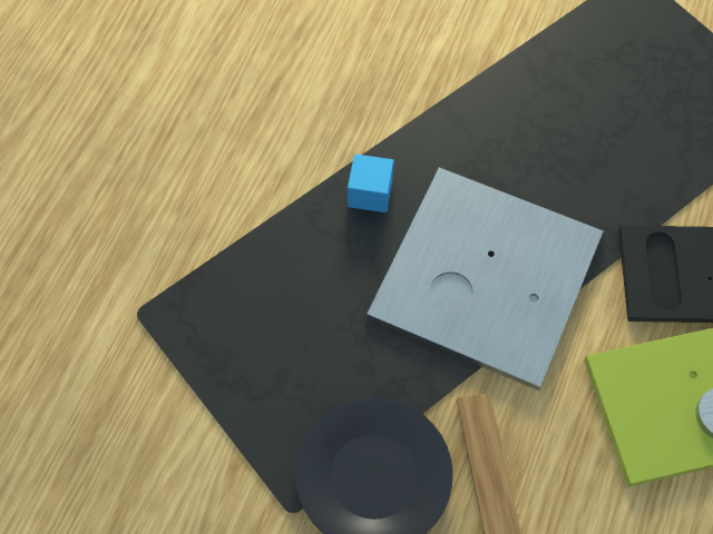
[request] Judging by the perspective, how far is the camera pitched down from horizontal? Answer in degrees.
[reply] 64°
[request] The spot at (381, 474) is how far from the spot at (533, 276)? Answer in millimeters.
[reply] 246 millimeters
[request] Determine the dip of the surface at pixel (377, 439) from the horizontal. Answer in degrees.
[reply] 0°
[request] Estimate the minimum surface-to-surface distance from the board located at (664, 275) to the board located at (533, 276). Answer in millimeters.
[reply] 18 millimeters
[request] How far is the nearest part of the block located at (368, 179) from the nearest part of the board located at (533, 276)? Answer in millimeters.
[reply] 29 millimeters
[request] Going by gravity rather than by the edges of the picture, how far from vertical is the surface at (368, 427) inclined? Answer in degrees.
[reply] 61°
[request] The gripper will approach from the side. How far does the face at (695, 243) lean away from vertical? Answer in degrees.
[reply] 90°
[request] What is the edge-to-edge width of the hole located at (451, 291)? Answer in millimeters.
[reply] 42 millimeters
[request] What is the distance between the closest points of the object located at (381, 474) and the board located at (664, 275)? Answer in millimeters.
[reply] 221 millimeters
